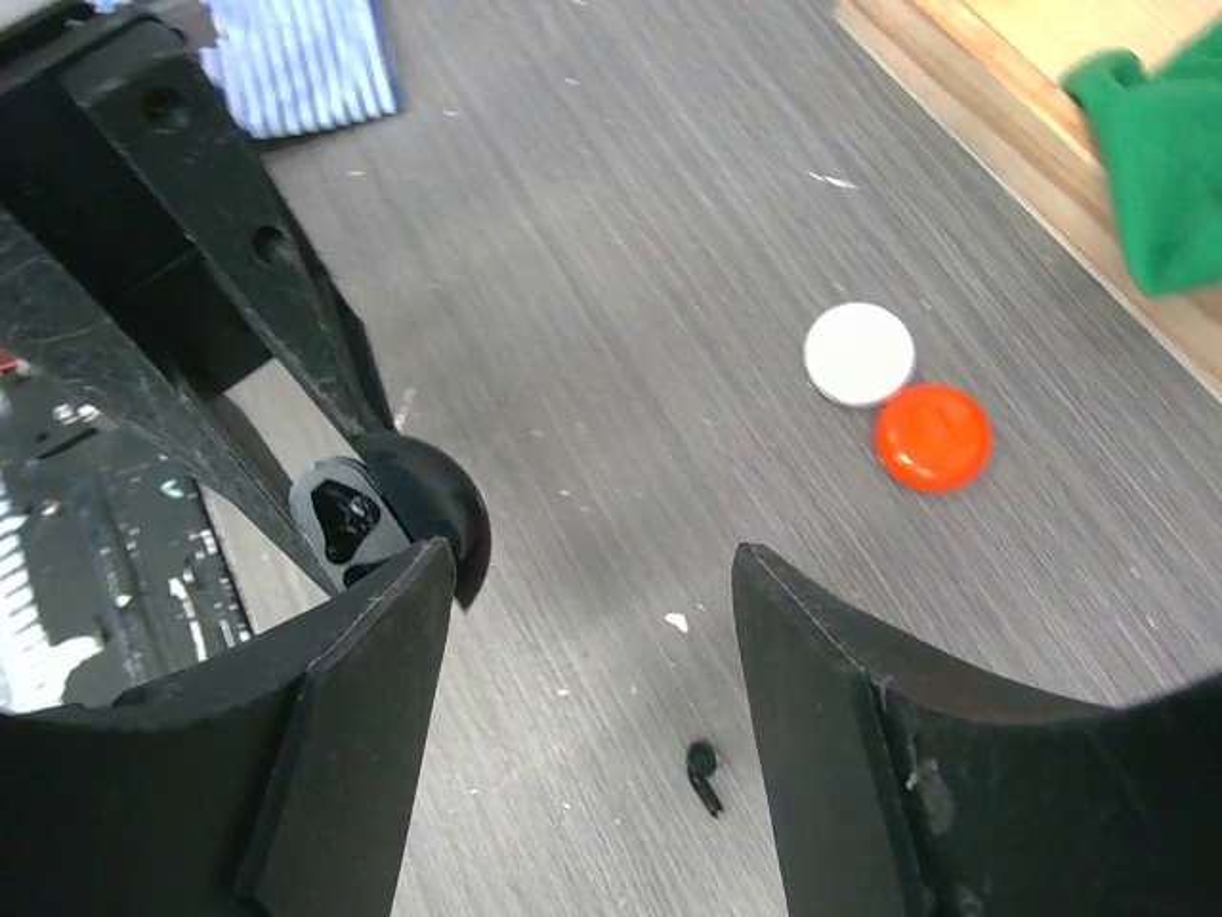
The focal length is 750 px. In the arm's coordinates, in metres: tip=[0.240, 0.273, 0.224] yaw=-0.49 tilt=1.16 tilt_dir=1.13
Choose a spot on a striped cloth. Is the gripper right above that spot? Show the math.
Striped cloth: at (298, 67)
Where the gripper would land: (650, 631)
Gap right in the picture ≈ -0.199 m
Gap up in the picture ≈ 0.322 m
Picture right, in the arm's axes = (cos(yaw), sin(yaw)) = (cos(-0.49), sin(-0.49)) = (0.882, -0.471)
Picture up, in the arm's axes = (-sin(yaw), cos(yaw)) = (0.471, 0.882)
Move = gap right × picture right + gap up × picture up = -0.199 × (0.882, -0.471) + 0.322 × (0.471, 0.882) = (-0.024, 0.378) m
New position = tip + move = (0.240, 0.273) + (-0.024, 0.378) = (0.216, 0.651) m
Distance to move = √((-0.024)² + 0.378²) = 0.379 m
Lined up (within 0.02 m)? 0.379 ≥ 0.02, so no
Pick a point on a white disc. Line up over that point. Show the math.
White disc: at (860, 352)
Where the gripper would land: (650, 631)
Gap right in the picture ≈ 0.101 m
Gap up in the picture ≈ 0.125 m
Picture right, in the arm's axes = (cos(yaw), sin(yaw)) = (cos(-0.49), sin(-0.49)) = (0.882, -0.471)
Picture up, in the arm's axes = (-sin(yaw), cos(yaw)) = (0.471, 0.882)
Move = gap right × picture right + gap up × picture up = 0.101 × (0.882, -0.471) + 0.125 × (0.471, 0.882) = (0.148, 0.063) m
New position = tip + move = (0.240, 0.273) + (0.148, 0.063) = (0.388, 0.336) m
Distance to move = √(0.148² + 0.063²) = 0.161 m
Already lined up (within 0.02 m)? 0.161 ≥ 0.02, so no
